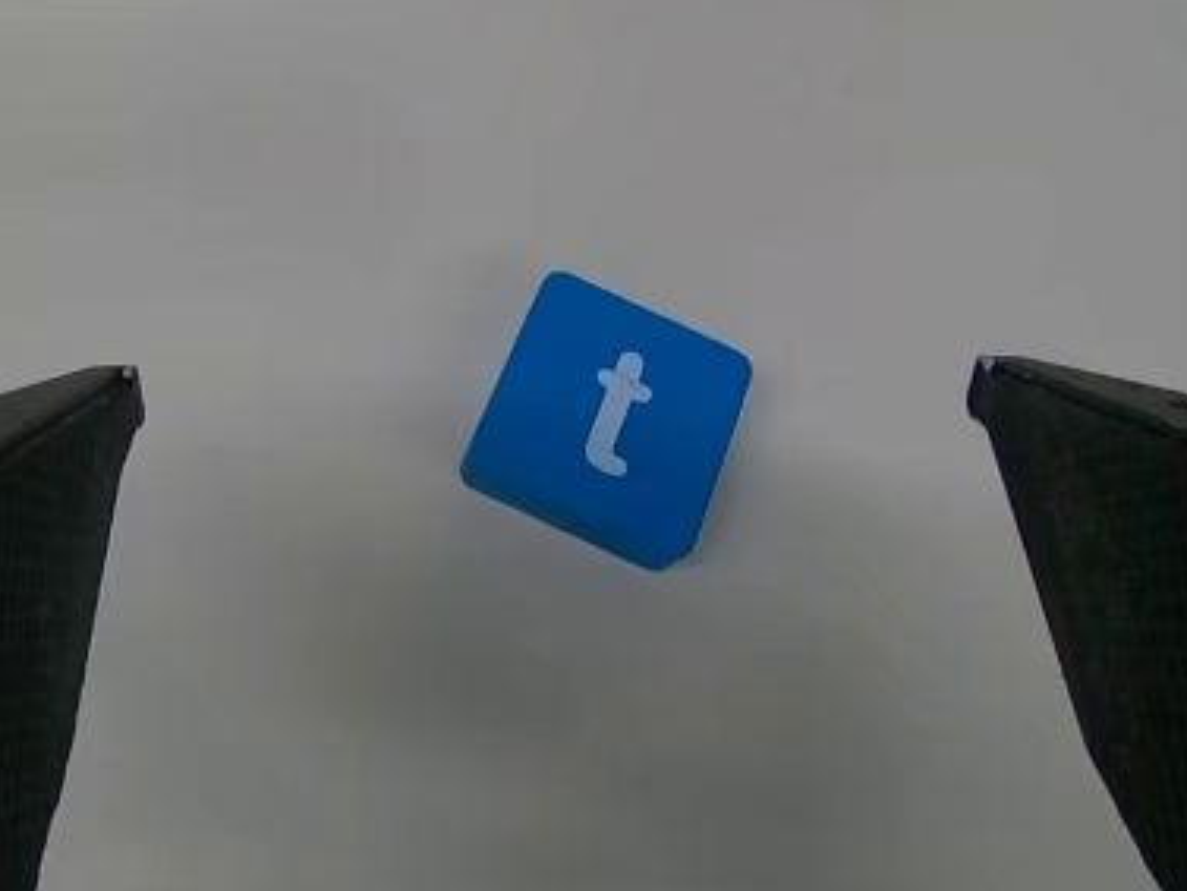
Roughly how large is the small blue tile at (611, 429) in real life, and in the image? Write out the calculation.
True size: about 3.3 cm
Endpoints: (565, 531), (663, 316)
Size in the image = sqrt((663 - 565)^2 + (531 - 316)^2) = 236 px
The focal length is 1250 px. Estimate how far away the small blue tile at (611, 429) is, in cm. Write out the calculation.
Depth = focal length * true size / size in the image = 1250 * 3.3 / 236 = 17.5 cm
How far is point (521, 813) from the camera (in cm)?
14.9
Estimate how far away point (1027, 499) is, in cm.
9.7
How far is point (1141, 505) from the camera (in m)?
0.08
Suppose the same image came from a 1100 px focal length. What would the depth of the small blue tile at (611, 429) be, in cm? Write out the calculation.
Depth = focal length * true size / size in the image = 1100 * 3.3 / 236 = 15.4 cm
